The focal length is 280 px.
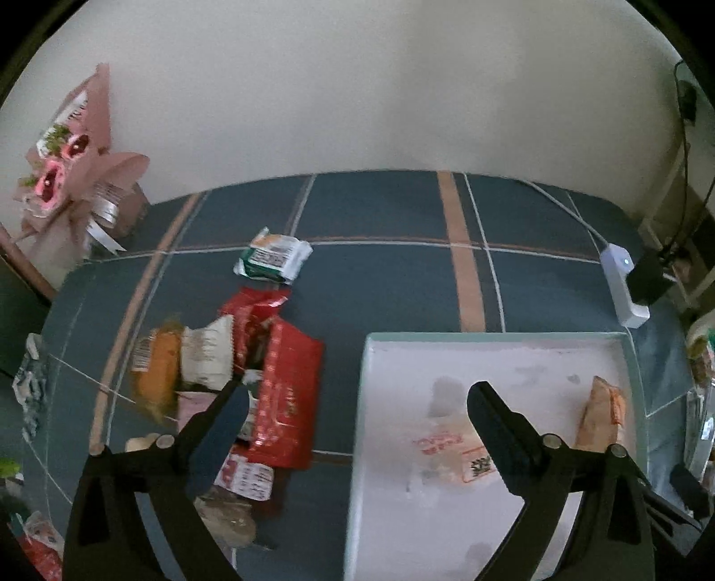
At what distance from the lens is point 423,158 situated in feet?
1.162

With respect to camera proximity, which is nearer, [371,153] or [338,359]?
[338,359]

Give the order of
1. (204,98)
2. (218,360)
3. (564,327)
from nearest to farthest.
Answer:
(218,360), (564,327), (204,98)

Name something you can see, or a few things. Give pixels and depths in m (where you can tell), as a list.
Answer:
- green-white pack (274,255): 0.269 m
- pink bouquet (76,179)
- orange pack (158,375): 0.198 m
- red pack (286,393): 0.190 m

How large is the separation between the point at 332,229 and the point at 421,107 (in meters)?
0.211

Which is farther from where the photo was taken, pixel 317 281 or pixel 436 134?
pixel 436 134

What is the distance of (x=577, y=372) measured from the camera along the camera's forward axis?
0.647ft

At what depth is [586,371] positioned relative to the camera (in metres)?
0.196

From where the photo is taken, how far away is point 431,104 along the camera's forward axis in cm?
28.2

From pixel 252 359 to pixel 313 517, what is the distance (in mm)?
141

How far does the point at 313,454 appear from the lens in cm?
19.3

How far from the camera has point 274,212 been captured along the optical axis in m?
0.344

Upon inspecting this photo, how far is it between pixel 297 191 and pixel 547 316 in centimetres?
35.7

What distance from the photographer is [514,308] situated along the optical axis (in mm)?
241

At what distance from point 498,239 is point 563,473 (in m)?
0.293

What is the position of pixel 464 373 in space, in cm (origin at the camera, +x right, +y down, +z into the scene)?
(9.1, 5.6, 21.4)

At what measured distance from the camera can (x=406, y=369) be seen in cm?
22.1

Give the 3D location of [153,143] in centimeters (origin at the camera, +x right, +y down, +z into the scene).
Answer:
(-35.3, -28.5, 31.6)
